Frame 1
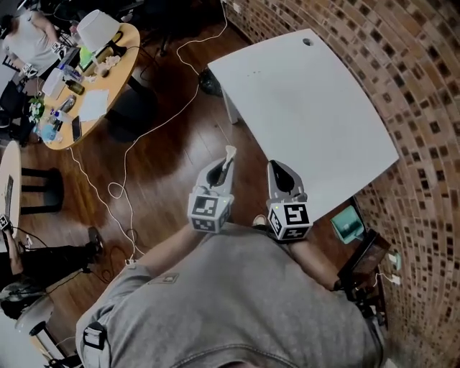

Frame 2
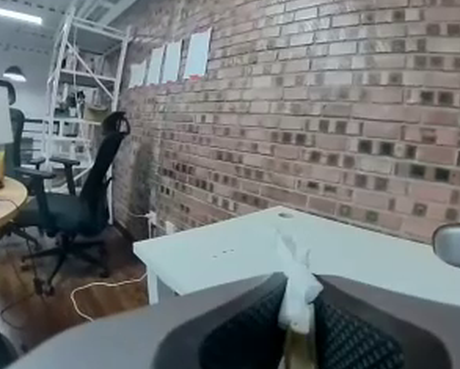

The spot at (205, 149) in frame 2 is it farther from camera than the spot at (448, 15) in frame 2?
Yes.
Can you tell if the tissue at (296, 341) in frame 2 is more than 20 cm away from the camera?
No.
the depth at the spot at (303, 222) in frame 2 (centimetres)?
78.7
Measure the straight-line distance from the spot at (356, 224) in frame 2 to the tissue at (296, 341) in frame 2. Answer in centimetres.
78.0
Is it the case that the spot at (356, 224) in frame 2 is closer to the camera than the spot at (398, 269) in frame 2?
No.
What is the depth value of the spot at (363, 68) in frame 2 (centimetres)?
67.4
